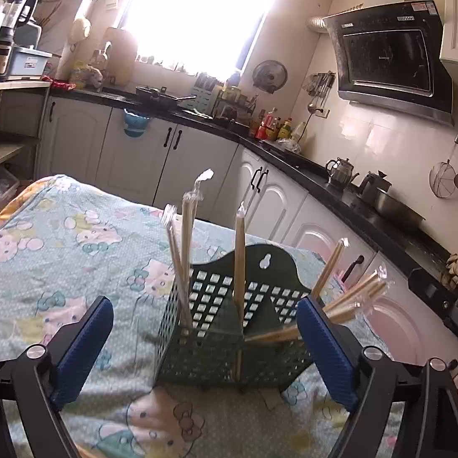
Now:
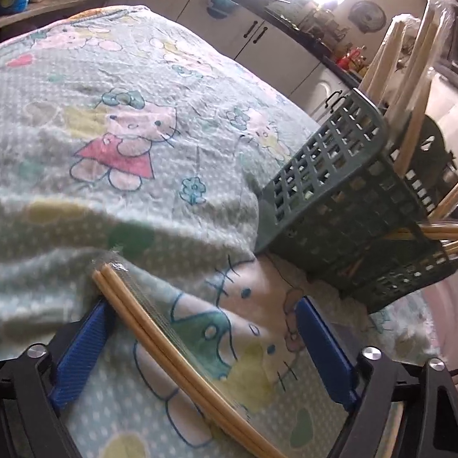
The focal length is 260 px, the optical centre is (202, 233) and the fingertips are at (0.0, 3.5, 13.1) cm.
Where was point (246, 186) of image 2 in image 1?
[142, 342]
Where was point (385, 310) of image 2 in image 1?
[297, 383]
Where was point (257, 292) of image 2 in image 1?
[151, 412]
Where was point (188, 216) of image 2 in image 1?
[101, 378]
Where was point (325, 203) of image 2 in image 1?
[177, 344]
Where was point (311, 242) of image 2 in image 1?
[185, 369]
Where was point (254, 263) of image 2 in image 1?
[150, 393]
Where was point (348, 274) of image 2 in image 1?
[235, 375]
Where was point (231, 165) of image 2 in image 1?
[130, 329]
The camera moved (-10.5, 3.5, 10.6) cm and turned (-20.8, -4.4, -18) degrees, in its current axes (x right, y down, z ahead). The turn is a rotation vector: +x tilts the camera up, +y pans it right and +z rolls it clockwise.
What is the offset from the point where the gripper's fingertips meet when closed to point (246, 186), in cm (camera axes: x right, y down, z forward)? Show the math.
In image 1: (142, 342)
Lens distortion: too large to triangulate
Depth ≈ 20.9 cm
Right of the camera = (x − centre x) × depth / focal length = (246 − 202) × 20.9 / 260 = 3.5 cm
Down from the camera = (y − centre y) × depth / focal length = (186 − 233) × 20.9 / 260 = -3.8 cm
From the fingertips = (right, down, depth) − fingertips = (3.5, -3.8, 20.9) − (0.0, 3.5, 13.1) = (3.5, -7.3, 7.8) cm
Would closing now pinch that exact spot? no
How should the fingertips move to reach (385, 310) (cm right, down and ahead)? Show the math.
In image 1: (297, 383)
Lens distortion: too large to triangulate
Depth ≈ 24.0 cm
Right of the camera ≈ 21.6 cm
Down from the camera ≈ 9.1 cm
From the fingertips = (right, down, depth) − fingertips = (21.6, 9.1, 24.0) − (0.0, 3.5, 13.1) = (21.6, 5.6, 10.9) cm
Would closing now pinch that exact spot? no
